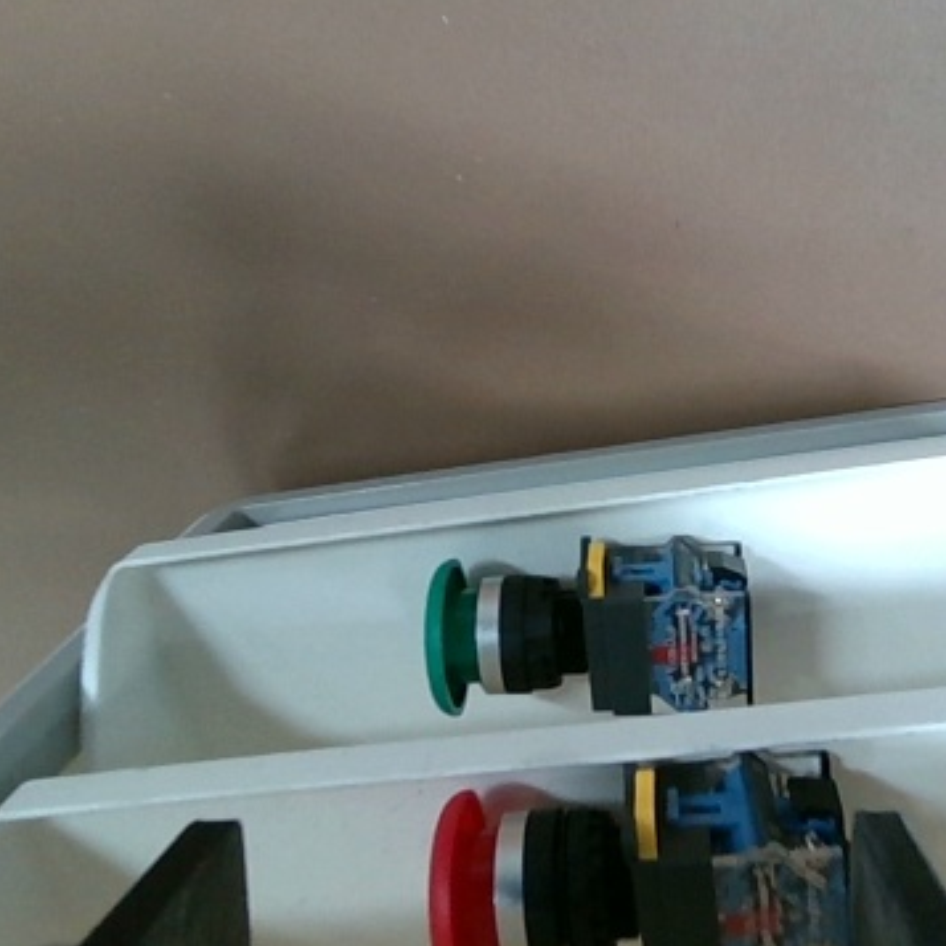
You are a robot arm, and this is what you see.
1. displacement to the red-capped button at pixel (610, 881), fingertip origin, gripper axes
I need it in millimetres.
right by 9, down by 16, forward by 17
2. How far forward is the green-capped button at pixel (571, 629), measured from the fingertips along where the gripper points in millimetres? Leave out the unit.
79
